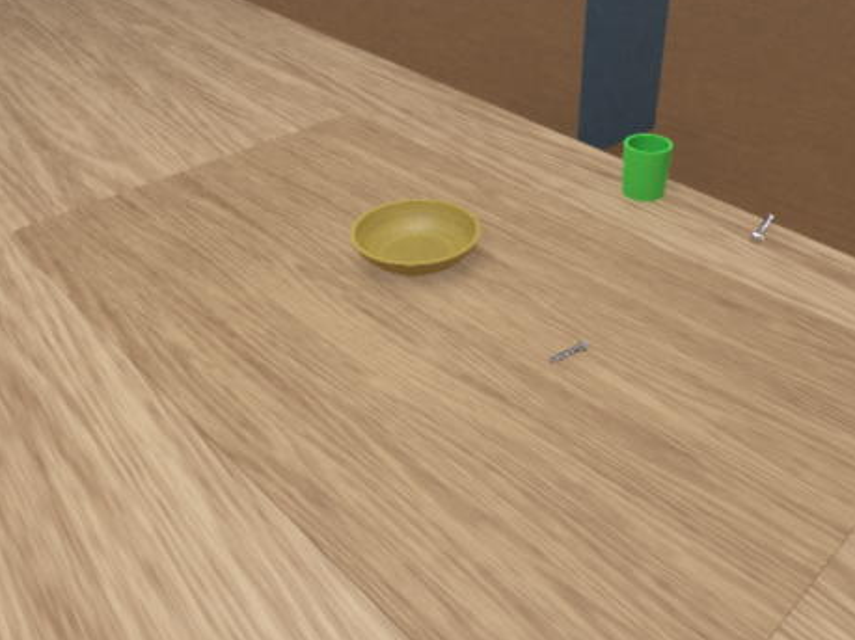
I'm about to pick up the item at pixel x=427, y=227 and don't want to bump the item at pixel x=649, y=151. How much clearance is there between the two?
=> 13.0 cm
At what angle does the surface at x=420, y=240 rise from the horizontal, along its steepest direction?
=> 2 degrees
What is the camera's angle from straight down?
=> 54 degrees
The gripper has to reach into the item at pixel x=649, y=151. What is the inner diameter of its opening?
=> 2.9 cm
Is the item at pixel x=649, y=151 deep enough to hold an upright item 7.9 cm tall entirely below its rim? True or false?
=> False
